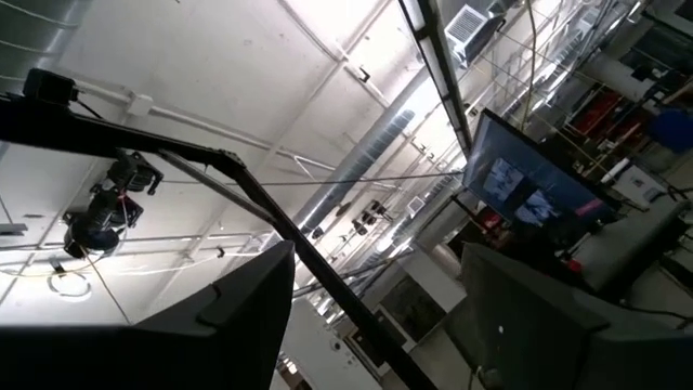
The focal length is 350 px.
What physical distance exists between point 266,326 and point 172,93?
2.421 meters

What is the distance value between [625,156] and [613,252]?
17.985 feet

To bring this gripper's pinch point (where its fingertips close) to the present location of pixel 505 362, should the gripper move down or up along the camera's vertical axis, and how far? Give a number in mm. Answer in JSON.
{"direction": "down", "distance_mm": 21}

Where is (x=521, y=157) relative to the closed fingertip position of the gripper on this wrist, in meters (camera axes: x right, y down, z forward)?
(0.506, -0.135, 0.929)

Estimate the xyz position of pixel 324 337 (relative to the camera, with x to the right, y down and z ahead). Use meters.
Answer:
(-0.296, 1.839, 4.607)

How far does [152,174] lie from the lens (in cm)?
219.4

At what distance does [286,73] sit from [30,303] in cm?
247.1

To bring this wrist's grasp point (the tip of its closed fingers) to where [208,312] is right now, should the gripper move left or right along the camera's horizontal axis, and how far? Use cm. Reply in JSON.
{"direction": "left", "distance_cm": 3.6}

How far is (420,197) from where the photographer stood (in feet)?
18.656

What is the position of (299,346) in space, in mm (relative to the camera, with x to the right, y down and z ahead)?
(-613, 1922, 4530)

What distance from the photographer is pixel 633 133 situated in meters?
5.278

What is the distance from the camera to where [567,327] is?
2.47 inches

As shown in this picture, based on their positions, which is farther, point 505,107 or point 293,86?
point 505,107

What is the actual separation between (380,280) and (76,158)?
4.225 metres

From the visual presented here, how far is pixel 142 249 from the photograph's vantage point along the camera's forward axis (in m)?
2.917

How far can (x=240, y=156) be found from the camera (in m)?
2.943

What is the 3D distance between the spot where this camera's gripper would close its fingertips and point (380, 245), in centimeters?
546.8

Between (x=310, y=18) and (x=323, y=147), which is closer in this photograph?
(x=310, y=18)

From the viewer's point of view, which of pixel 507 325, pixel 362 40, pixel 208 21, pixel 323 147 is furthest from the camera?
pixel 323 147

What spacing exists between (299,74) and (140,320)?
2851mm

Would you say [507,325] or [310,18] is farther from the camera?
[310,18]

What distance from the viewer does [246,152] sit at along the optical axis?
2.956 m

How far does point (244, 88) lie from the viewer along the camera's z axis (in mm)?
2517

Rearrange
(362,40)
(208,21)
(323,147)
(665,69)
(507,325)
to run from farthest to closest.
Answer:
(665,69), (323,147), (362,40), (208,21), (507,325)

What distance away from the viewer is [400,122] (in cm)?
368.4

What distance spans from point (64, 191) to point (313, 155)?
2128 millimetres

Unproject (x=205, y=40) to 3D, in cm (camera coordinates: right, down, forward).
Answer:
(-84.0, -92.6, 207.3)
